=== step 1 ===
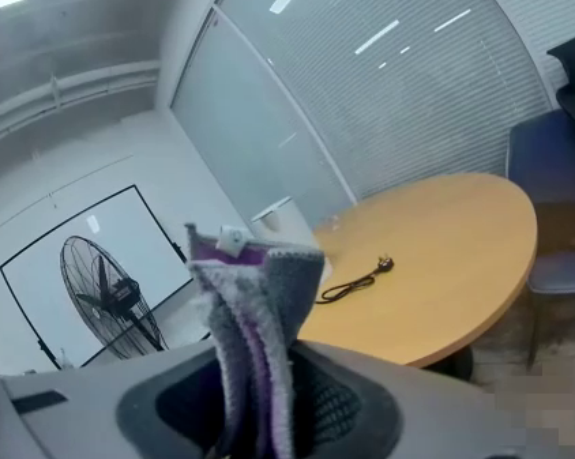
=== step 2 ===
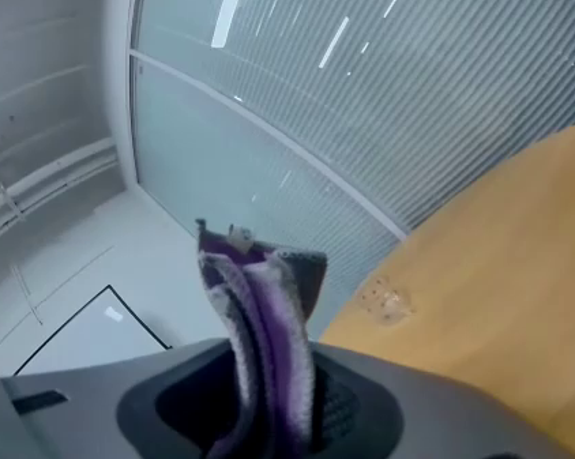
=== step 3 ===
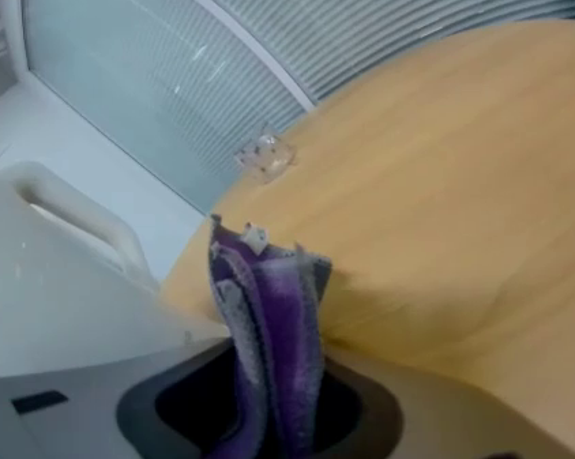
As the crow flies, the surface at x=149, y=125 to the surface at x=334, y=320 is 1.21 metres.
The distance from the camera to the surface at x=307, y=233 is 0.21 metres.
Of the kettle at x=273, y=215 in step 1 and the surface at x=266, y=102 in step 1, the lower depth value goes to the kettle at x=273, y=215 in step 1.
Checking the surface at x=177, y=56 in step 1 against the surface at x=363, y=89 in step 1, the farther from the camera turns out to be the surface at x=177, y=56 in step 1.
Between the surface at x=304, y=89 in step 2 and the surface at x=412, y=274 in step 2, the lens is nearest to the surface at x=412, y=274 in step 2.
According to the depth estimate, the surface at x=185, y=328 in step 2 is 1.29 metres from the camera.
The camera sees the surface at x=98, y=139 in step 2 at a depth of 1.33 metres.
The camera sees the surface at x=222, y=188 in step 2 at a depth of 1.07 metres.
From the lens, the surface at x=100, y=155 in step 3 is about 1.01 metres away.
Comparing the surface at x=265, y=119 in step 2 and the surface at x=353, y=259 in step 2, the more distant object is the surface at x=353, y=259 in step 2.
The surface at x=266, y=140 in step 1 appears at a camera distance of 1.37 metres.
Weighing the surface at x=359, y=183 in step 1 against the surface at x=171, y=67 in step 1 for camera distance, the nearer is the surface at x=359, y=183 in step 1.
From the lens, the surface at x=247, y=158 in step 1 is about 1.55 metres away.
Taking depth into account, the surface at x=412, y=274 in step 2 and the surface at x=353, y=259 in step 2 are 0.42 metres apart.
